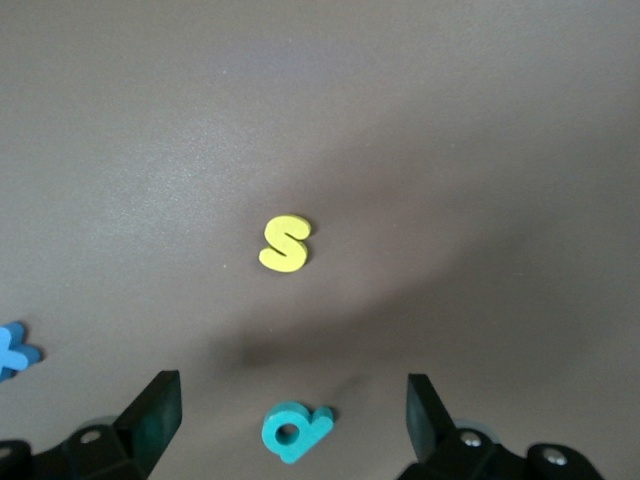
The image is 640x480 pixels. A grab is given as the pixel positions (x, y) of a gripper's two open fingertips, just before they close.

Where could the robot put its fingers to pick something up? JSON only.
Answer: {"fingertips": [[240, 232], [330, 250]]}

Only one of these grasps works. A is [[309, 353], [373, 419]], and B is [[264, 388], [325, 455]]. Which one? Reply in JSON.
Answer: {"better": "B", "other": "misses"}

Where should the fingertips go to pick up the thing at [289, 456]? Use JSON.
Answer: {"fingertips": [[262, 387], [327, 453]]}

